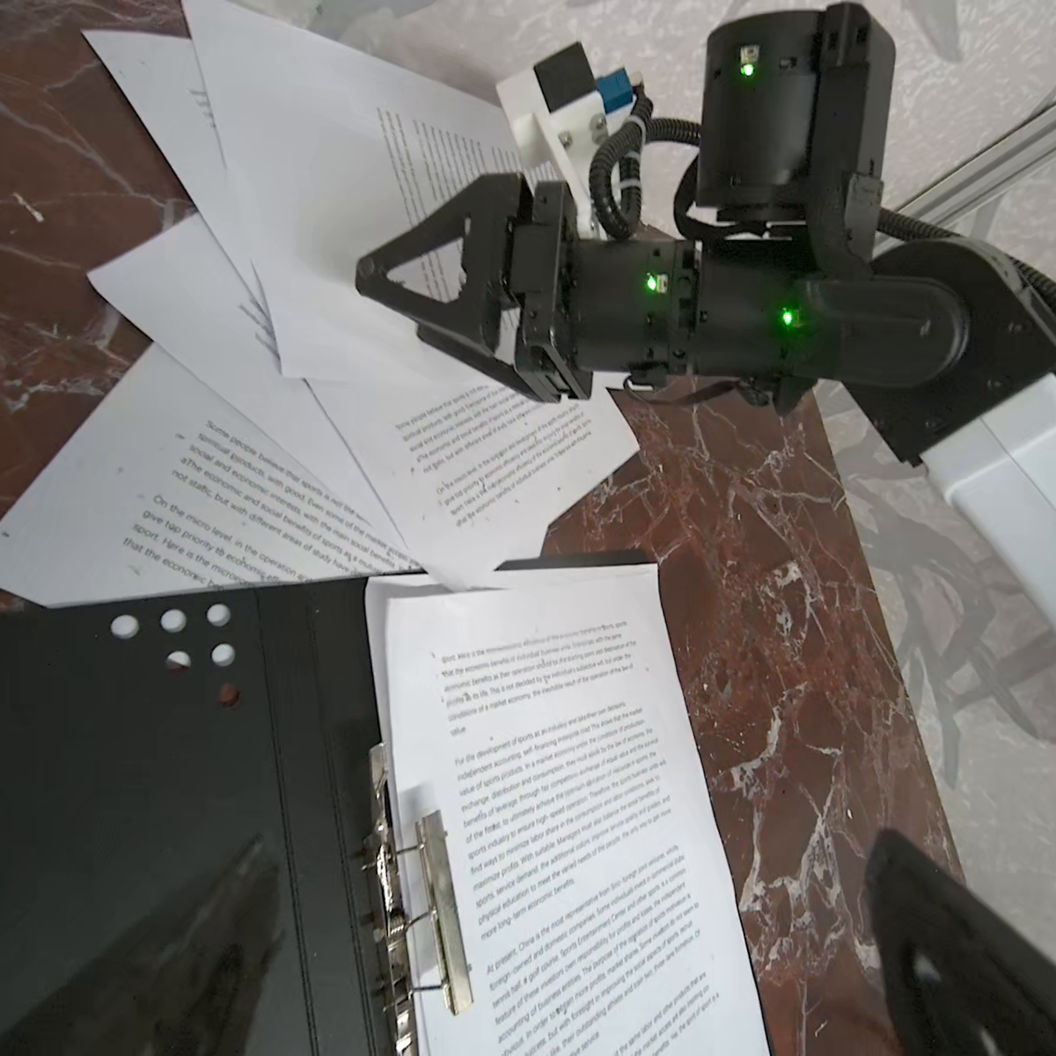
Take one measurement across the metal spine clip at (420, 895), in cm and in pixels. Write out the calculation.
True size ~ 3.2 cm
Edges: (375, 904), (453, 890)
Size in the image = sqrt((453 - 375)**2 + (904 - 890)**2) = 79 px
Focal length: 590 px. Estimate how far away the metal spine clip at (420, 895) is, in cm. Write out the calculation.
Distance from the camera = focal length * true size / size in the image = 590 * 3.2 / 79 = 23.9 cm
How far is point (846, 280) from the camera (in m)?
0.214
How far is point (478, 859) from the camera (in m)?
0.274
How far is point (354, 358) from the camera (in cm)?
31.1
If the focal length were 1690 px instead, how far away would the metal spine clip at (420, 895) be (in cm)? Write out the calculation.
Distance from the camera = focal length * true size / size in the image = 1690 * 3.2 / 79 = 68.5 cm
